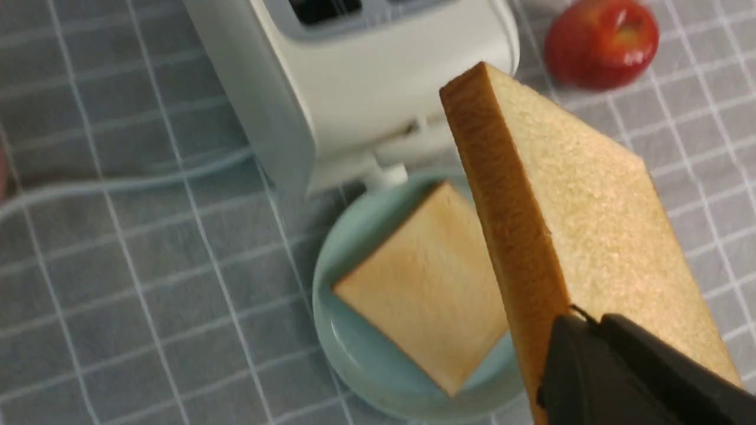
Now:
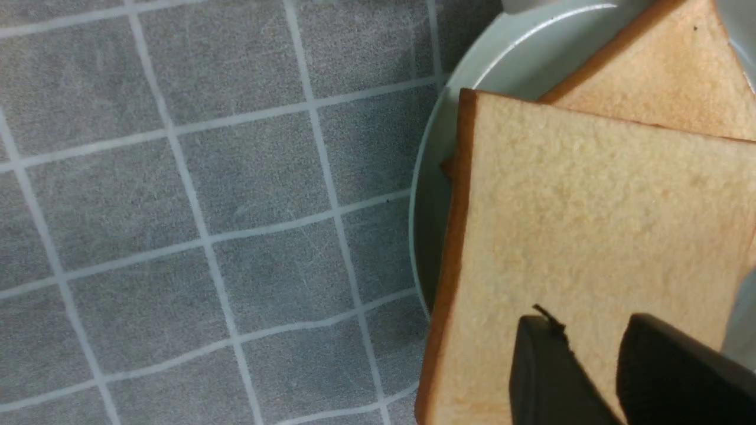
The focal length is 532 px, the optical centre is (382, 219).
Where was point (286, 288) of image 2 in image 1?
[269, 351]
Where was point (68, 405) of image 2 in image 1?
out of view
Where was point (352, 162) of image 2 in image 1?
[296, 278]
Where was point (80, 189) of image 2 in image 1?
[159, 311]
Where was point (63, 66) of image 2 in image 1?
[150, 253]
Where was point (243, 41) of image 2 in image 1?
[234, 227]
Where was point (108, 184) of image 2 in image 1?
[173, 307]
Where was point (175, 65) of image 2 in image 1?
[202, 244]
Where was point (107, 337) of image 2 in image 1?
[175, 390]
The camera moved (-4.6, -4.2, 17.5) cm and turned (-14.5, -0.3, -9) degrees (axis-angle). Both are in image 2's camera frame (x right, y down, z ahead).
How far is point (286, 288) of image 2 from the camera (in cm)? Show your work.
In image 1: (269, 351)
Lens distortion: small
Without the rotation = (269, 351) rotated by (14.5, 0.3, 9) degrees = (266, 196)
Parallax in y = 196 − 288 = -92 px
Pixels from centre = 196 − 219 = -23 px
Depth = (focal length × move down − pixels from centre × move ahead) / parallax = (532 × (-4.2) − (-23) × 17.5) / (-92) = (-2234.4 − (-402.5)) / (-92) = -1831.9 / (-92) = 19.9 cm
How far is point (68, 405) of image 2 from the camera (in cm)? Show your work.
In image 1: out of view, so can't triangulate
Estimated depth ≈ 18.5 cm
